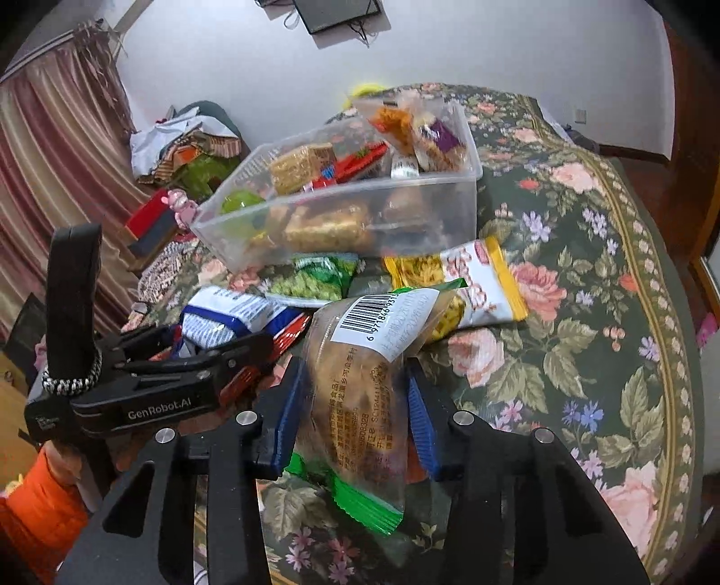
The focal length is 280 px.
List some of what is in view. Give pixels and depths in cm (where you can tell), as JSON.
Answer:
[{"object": "red box", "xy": [153, 221], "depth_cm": 97.9}, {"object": "floral-covered table", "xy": [585, 252], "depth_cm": 15.5}, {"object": "yellow packet", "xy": [472, 282]}]

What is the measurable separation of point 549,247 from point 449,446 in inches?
7.13

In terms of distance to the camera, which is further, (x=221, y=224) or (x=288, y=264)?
(x=288, y=264)

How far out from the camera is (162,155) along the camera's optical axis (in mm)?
1191

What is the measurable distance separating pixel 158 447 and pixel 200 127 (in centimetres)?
183.9

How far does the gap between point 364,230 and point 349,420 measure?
0.475 ft

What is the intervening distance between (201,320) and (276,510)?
131mm

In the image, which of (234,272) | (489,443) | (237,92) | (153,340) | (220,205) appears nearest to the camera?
(489,443)

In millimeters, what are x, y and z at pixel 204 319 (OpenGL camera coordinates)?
(-100, -14, -171)

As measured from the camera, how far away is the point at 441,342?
0.157m

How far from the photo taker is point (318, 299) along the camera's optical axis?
190 mm

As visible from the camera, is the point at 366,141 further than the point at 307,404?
Yes

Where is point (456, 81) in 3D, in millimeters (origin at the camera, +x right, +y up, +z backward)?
(556, 1165, -1074)

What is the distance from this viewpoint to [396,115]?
204 mm

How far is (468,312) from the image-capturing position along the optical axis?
150 millimetres

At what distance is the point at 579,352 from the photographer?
0.119 metres

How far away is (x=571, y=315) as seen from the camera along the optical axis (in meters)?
0.134

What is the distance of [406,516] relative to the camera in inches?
3.94
